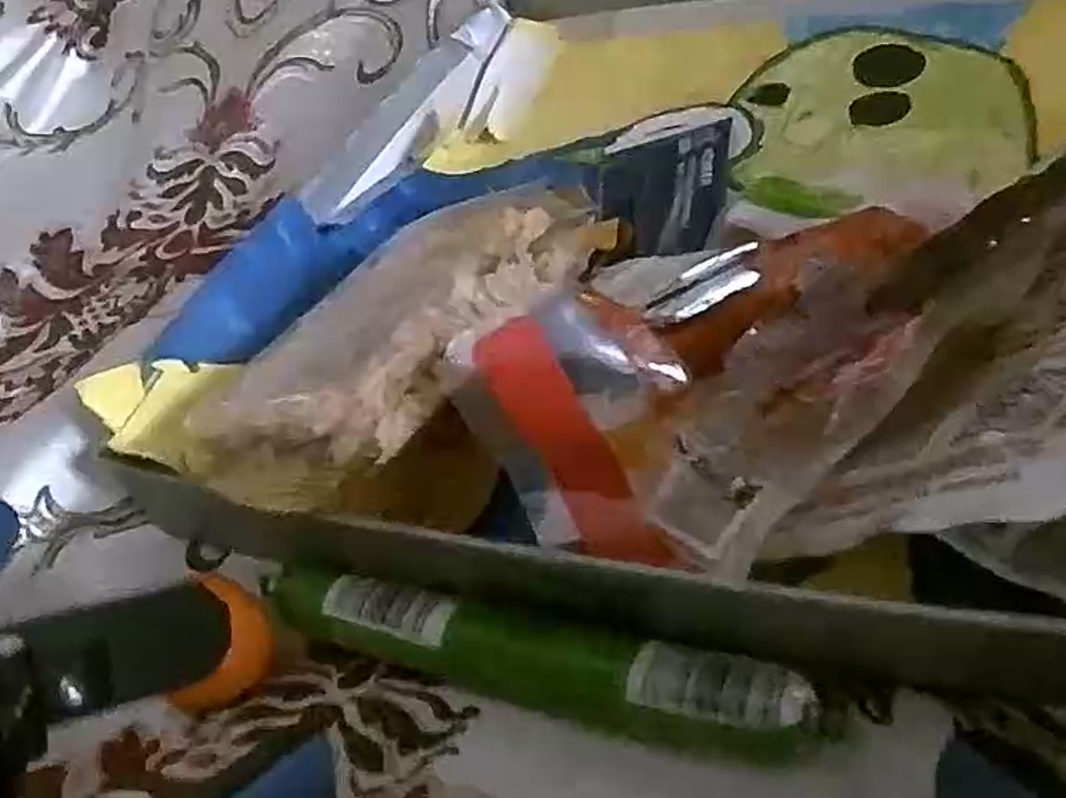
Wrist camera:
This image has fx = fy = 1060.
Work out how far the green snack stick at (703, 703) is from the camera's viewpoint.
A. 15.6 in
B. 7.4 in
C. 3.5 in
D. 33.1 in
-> B. 7.4 in
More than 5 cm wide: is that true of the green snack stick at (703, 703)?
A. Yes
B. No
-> B. No
